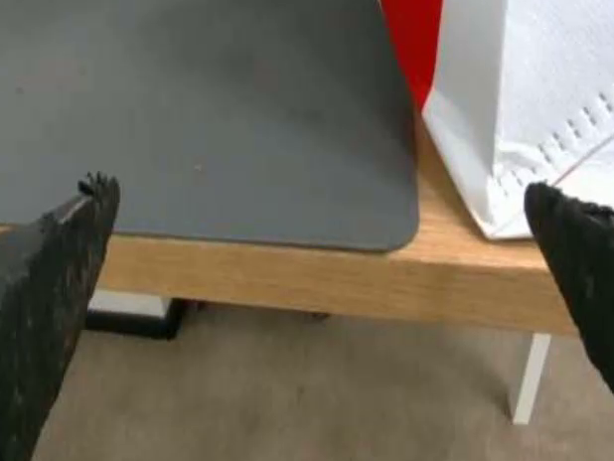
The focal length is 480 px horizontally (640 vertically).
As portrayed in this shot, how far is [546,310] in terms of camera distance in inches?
8.34

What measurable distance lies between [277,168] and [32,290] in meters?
0.167

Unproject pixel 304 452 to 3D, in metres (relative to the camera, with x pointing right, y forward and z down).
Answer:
(-0.008, 1.063, 0.360)

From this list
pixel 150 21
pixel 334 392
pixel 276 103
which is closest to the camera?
pixel 276 103

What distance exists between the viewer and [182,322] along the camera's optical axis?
1.290 metres

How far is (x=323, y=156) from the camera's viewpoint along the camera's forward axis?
0.253 meters

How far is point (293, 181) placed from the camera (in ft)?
0.790

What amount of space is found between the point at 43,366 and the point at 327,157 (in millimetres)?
180

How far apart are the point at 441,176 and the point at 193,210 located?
0.123 metres

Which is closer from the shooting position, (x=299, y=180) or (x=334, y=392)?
(x=299, y=180)

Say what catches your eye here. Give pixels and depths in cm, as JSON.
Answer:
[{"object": "takeout bag", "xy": [595, 18], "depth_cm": 16.5}]

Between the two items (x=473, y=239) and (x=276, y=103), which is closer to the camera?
(x=473, y=239)

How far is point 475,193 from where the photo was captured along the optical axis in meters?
0.202

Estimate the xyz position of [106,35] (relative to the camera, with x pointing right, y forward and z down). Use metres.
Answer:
(-0.165, 0.380, -0.121)

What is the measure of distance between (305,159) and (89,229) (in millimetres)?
153

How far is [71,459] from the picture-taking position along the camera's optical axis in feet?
3.510

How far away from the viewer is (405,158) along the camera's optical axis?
0.251 meters

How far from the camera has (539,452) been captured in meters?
1.048
